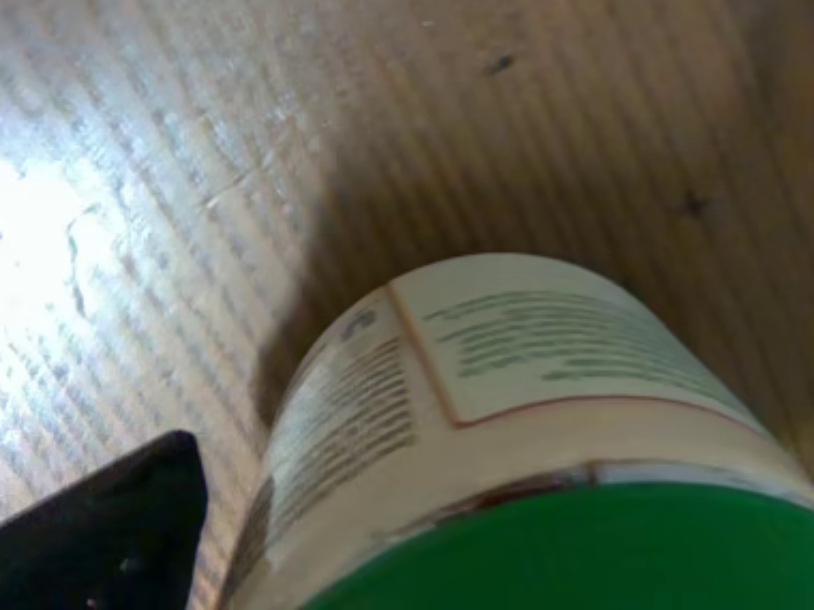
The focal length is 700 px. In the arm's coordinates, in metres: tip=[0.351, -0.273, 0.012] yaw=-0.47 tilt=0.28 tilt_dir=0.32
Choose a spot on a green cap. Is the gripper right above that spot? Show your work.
Green cap: at (628, 546)
Going straight down, the gripper lands at: (480, 391)
Gap right in the image ≈ 0.002 m
Gap up in the image ≈ 0.020 m, ignoring height (the point only appears below the landing spot because of the viewpoint)
Image right, in the arm's axes = (cos(yaw), sin(yaw)) = (cos(-0.47), sin(-0.47)) = (0.892, -0.453)
Image up, in the arm's axes = (-sin(yaw), cos(yaw)) = (0.453, 0.892)
Move = gap right * image right + gap up * image up = 0.002 * (0.892, -0.453) + 0.020 * (0.453, 0.892) = (0.011, 0.017) m
Target = tip + move = (0.351, -0.273) + (0.011, 0.017) = (0.362, -0.256) m
Length of the move = sqrt(0.011^2 + 0.017^2) = 0.02025 m
Lined up (within 0.02 m)? 0.02025 >= 0.02, so no
